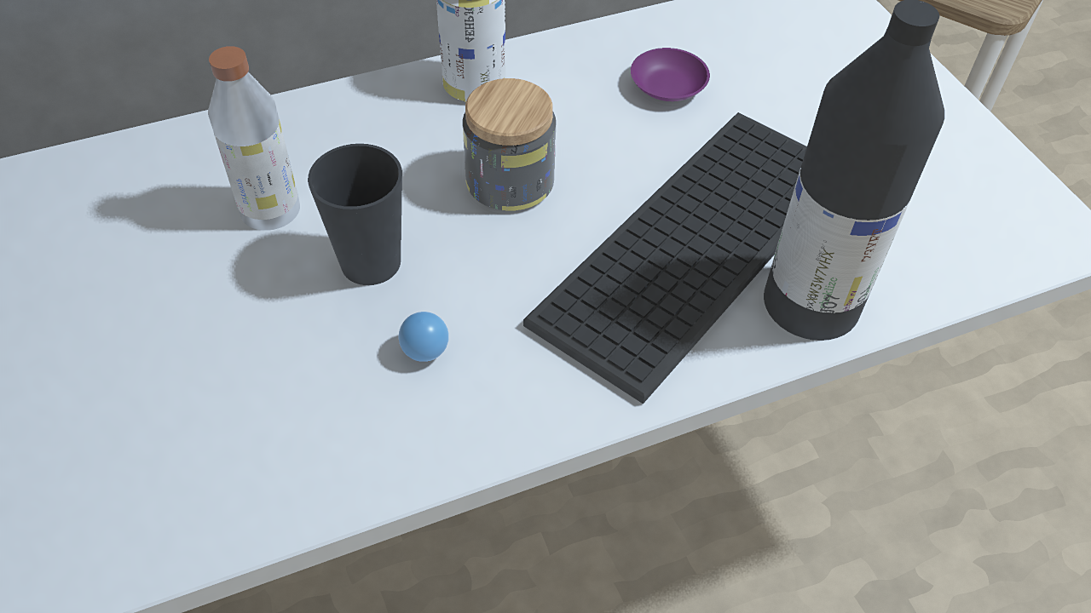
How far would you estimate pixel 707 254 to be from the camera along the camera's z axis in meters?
0.928

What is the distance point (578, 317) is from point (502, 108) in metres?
0.209

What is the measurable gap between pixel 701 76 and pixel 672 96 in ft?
0.186

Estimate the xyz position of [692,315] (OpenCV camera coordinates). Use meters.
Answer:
(0.129, 0.008, 0.883)

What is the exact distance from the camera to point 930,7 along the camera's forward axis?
677 mm

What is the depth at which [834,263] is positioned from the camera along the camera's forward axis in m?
0.810

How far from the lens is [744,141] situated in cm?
102.5

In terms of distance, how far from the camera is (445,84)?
1.076 meters

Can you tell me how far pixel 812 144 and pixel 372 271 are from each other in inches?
15.56

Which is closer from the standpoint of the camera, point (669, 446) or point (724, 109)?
point (724, 109)

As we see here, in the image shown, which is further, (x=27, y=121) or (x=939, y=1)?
(x=939, y=1)

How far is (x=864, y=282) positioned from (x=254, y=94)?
0.539 m

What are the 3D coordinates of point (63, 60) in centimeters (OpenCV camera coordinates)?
(-54.4, -27.8, 113.3)

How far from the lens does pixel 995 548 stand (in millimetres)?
1437

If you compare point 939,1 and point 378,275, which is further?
point 939,1

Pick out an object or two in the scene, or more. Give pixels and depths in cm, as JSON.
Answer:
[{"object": "bottle", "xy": [251, 143], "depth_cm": 87.5}, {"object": "keyboard", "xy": [676, 260], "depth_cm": 92.3}]

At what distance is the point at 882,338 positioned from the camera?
89.2cm

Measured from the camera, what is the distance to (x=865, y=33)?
3.836 ft
